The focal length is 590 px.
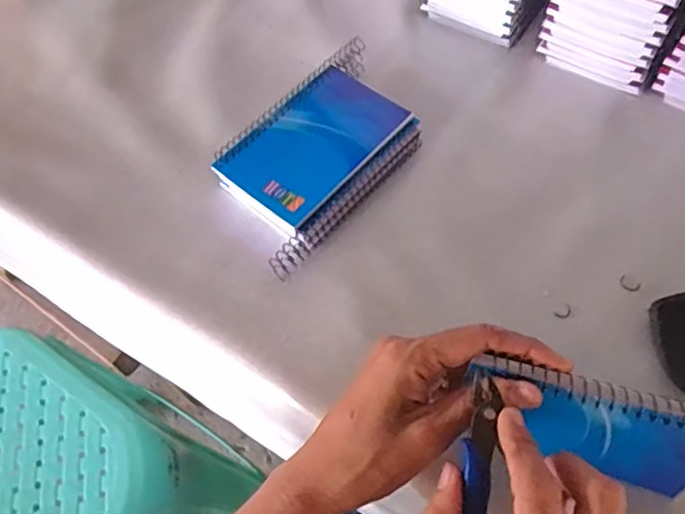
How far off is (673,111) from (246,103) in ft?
1.14

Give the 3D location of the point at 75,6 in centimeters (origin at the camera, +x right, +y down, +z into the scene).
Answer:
(-24.0, -22.6, 53.6)

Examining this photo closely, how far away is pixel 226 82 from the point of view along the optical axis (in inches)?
19.92

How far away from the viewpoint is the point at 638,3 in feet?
1.41

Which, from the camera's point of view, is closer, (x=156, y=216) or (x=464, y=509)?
(x=464, y=509)

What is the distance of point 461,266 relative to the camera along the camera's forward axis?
1.330 feet

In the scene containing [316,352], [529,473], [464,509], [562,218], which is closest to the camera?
[529,473]

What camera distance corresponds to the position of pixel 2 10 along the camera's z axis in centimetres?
53.9

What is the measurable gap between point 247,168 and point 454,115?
17.9cm

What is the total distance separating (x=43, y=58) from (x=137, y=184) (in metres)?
0.16

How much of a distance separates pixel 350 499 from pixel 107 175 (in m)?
0.30

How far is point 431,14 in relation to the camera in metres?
0.53

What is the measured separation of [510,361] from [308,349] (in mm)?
143

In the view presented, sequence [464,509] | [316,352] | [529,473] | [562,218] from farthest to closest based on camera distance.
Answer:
[562,218]
[316,352]
[464,509]
[529,473]

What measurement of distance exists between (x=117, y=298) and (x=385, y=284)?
0.594 ft

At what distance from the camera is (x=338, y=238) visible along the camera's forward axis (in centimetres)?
41.9

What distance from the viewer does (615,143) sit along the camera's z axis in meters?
0.46

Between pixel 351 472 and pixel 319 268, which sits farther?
pixel 319 268

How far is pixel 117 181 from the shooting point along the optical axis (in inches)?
17.82

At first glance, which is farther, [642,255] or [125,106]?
[125,106]

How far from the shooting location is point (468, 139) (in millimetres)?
468

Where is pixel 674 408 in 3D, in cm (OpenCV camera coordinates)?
(15.5, 7.0, 27.4)

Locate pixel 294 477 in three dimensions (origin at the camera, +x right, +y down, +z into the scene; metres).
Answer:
(-0.024, 0.111, 0.299)
